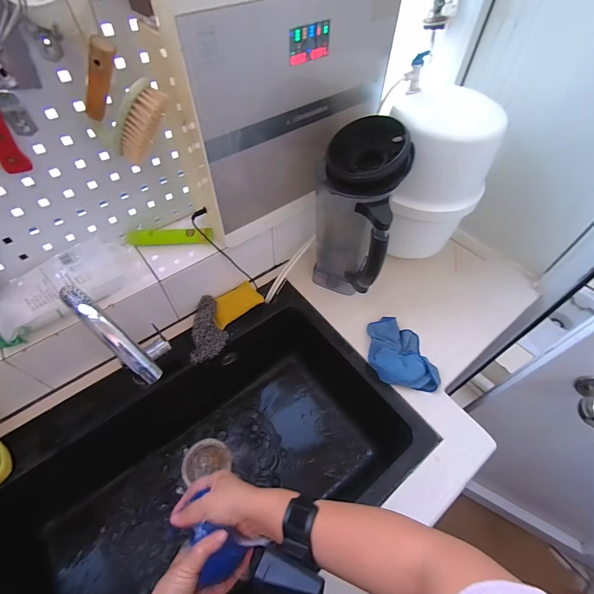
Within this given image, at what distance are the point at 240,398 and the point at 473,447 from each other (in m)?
0.511

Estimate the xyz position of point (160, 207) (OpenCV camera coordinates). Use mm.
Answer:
(-280, -183, 655)

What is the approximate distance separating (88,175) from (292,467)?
69.8 cm

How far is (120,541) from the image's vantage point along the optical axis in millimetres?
645

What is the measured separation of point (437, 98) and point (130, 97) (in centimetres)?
53.1

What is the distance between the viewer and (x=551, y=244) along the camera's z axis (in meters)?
0.727

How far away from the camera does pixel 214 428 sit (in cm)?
76.4

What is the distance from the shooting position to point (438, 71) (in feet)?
2.227

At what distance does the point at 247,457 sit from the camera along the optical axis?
726 mm

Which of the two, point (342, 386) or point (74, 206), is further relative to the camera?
point (342, 386)

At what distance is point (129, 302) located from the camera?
22.90 inches

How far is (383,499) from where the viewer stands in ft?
1.673

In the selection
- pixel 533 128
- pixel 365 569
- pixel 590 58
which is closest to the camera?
pixel 365 569

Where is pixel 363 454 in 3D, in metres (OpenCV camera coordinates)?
(0.146, 0.346, 0.702)

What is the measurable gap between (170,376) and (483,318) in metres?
0.695

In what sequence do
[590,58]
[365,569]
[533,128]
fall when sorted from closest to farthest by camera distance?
[365,569] < [590,58] < [533,128]

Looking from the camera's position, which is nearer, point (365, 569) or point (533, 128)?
point (365, 569)

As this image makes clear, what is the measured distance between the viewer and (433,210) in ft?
2.273

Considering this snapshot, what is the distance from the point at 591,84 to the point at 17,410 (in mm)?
1179

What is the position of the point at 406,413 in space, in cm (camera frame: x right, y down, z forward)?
(19.9, 21.1, 58.0)

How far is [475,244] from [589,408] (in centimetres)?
45.7

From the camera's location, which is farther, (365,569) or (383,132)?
(383,132)

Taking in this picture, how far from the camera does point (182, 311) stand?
683 millimetres
